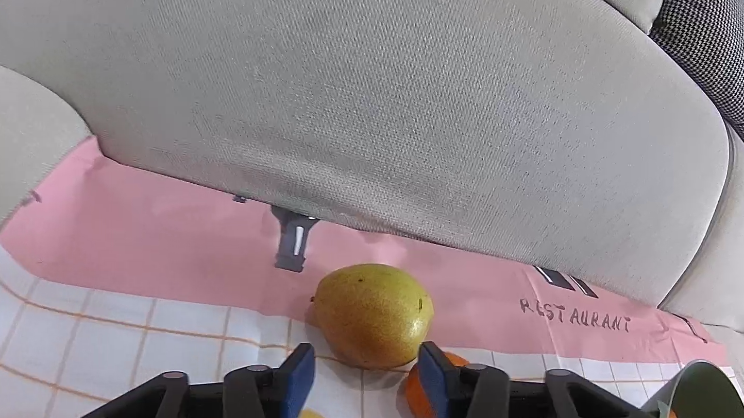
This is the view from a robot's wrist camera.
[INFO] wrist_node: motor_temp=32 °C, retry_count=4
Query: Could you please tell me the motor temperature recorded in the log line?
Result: The recorded motor temperature is 32 °C.
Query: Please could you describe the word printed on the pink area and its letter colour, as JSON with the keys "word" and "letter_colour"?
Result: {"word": "RESTAURANT", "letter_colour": "black"}
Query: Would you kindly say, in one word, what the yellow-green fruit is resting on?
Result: Cloth
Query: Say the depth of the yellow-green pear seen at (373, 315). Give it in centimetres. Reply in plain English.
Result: Around 19.7 cm.
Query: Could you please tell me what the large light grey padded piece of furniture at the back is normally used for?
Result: It is normally used for sitting on.
